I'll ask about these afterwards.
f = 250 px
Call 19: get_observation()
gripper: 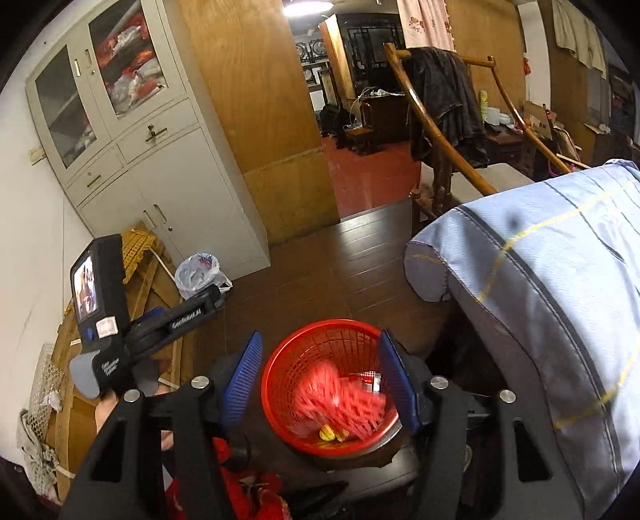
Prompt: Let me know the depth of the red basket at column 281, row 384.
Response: ~36.3 cm

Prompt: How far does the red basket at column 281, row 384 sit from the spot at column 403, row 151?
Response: ~293.0 cm

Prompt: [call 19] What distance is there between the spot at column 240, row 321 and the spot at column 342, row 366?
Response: ~84.3 cm

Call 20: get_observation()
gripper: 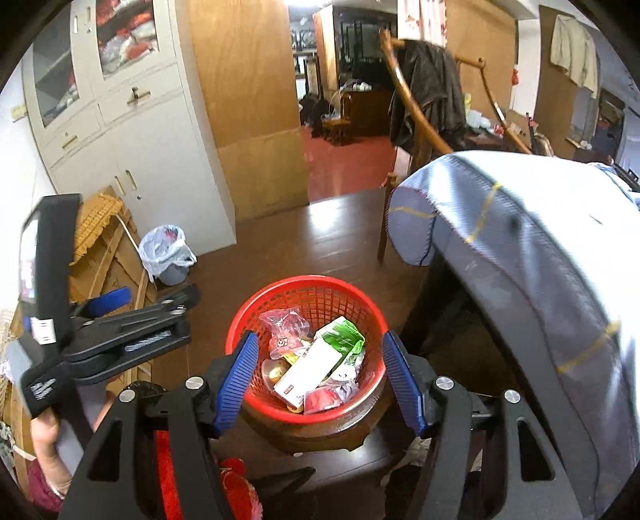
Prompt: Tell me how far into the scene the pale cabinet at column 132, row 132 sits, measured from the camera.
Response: ~65.8 cm

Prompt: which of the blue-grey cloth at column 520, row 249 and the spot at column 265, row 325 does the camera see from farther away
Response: The spot at column 265, row 325

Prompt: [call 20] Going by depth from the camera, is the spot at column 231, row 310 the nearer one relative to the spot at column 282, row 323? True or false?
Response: False

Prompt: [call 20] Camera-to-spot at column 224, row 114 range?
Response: ~108.6 cm

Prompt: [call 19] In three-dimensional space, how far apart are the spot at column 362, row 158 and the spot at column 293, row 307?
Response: ~215.6 cm

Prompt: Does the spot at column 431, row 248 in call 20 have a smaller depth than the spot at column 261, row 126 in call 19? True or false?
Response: True

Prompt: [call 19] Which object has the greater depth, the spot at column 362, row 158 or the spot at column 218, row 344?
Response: The spot at column 362, row 158

